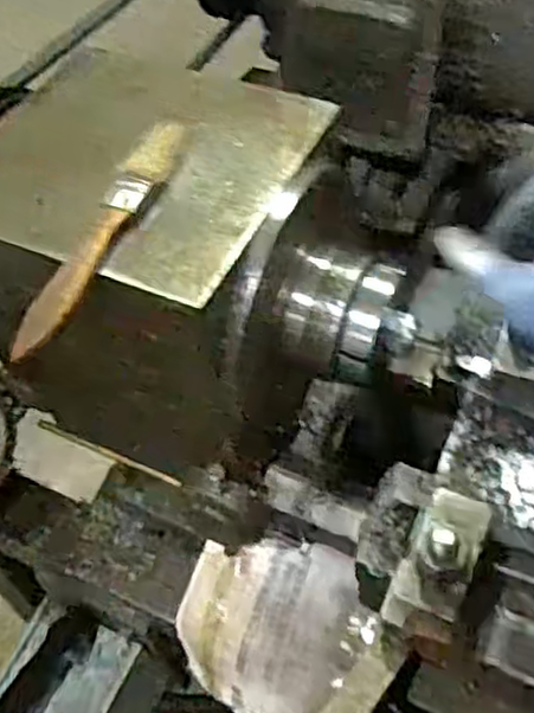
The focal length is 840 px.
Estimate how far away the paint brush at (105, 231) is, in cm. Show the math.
Edge pixels: (180, 122), (11, 364)
True size across the line of sight ≈ 14.0 cm
Size in pixels = sqrt((180 - 11)^2 + (364 - 122)^2) = 295 px
Depth = focal length * true size / size in pixels = 840 * 14.0 / 295 = 39.9 cm
